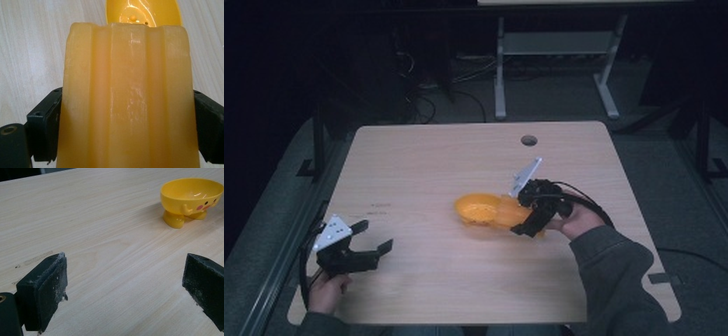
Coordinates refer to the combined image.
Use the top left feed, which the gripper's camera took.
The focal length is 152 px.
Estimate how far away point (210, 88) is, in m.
0.20
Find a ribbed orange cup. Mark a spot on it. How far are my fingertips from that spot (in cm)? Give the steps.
Where the fingertips would meet: pixel (120, 95), depth ~ 11.2 cm
Ribbed orange cup: pixel (129, 101), depth ~ 7.5 cm
Forward = object depth - fingertip depth = 7.5 - 11.2 = -3.7 cm
Right of the fingertips ~ 0.1 cm
Down from the fingertips ~ 0.0 cm
Straight-line distance = sqrt(forward**2 + right**2 + down**2) = sqrt((-3.7)**2 + 0.1**2 + 0.0**2) = 3.7 cm
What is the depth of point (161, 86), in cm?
7.8
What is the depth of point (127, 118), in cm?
7.3
